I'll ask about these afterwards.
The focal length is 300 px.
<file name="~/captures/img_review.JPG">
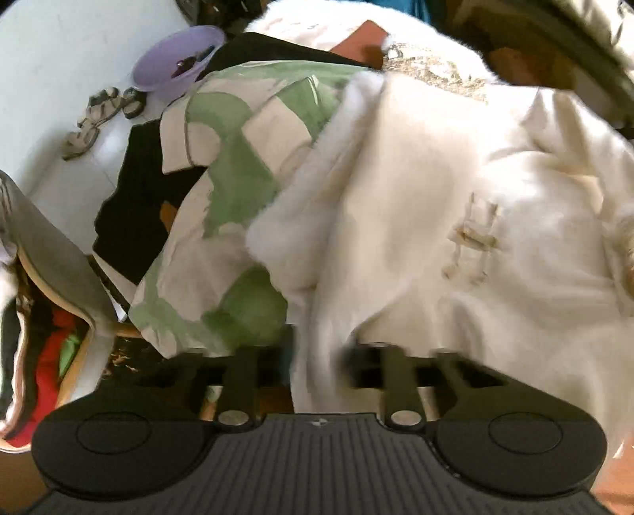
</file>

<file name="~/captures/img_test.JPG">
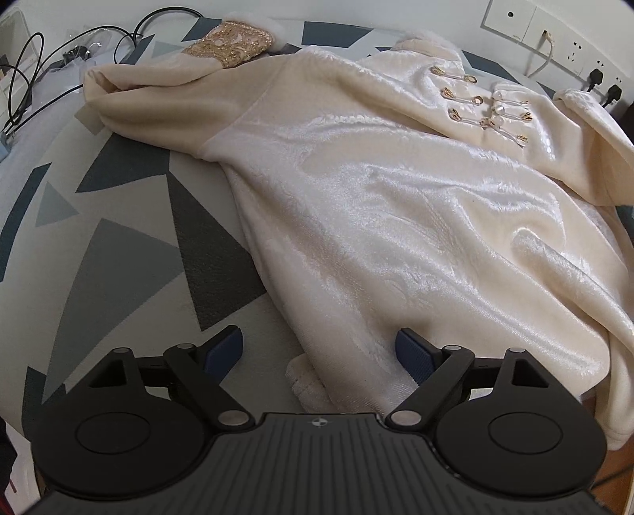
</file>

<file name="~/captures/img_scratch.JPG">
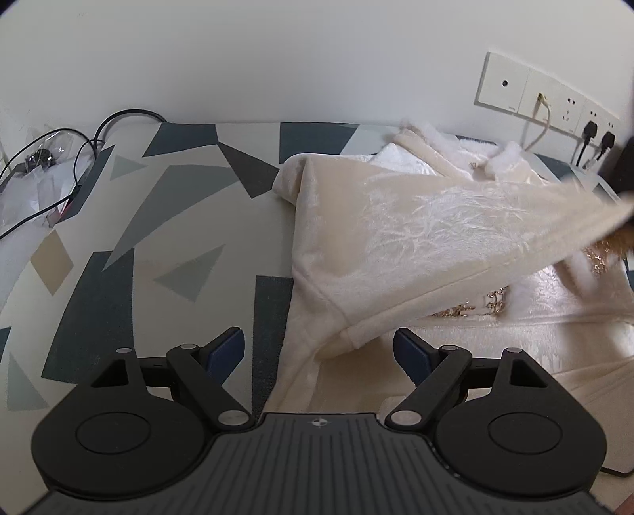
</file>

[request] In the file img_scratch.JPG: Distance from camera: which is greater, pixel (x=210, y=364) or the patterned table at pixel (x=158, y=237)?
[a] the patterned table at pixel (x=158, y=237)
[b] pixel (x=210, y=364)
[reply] [a]
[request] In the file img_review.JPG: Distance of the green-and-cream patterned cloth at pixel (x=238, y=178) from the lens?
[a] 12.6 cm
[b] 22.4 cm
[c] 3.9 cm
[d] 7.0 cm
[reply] [b]
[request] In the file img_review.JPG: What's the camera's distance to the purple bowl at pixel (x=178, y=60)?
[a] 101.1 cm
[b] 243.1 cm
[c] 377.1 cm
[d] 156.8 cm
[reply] [a]
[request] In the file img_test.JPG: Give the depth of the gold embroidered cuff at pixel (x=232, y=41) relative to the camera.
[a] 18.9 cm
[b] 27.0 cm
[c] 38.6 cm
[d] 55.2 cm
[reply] [b]
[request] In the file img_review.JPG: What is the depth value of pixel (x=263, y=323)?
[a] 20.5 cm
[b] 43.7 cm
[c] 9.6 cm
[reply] [a]
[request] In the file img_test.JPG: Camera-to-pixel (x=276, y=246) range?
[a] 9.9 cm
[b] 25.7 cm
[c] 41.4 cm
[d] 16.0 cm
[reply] [d]
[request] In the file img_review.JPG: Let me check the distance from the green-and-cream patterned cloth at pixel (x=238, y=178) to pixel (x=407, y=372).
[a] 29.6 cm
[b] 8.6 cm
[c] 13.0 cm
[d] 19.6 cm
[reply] [d]
